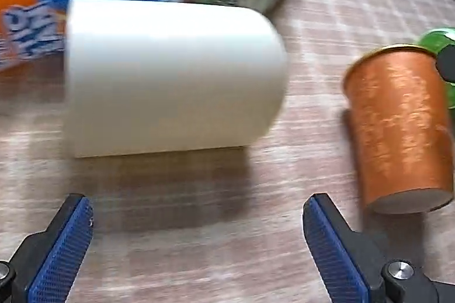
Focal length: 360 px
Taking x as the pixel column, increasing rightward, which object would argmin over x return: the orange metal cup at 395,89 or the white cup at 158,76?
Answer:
The white cup
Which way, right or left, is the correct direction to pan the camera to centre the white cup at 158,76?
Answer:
Left
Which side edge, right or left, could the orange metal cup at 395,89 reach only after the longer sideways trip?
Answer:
Left
